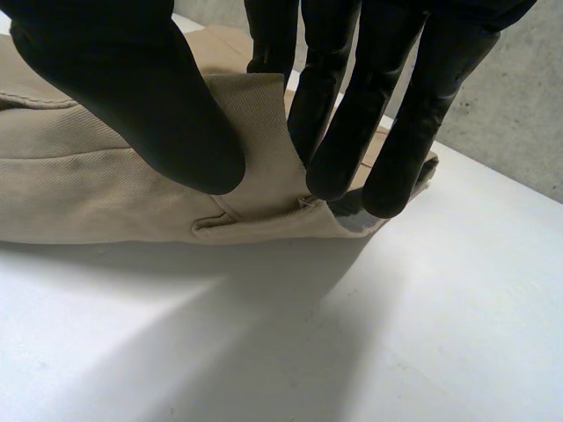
Of the surface at (369, 364) and the surface at (544, 98), the one nearer the lens is the surface at (369, 364).
In this image, the depth of the surface at (305, 141) is roughly 141 mm.
Of the surface at (534, 375) and the surface at (20, 301), nearest the camera position is the surface at (20, 301).
The 3D distance between the surface at (534, 375) and the surface at (305, 141) comes to 202 mm.
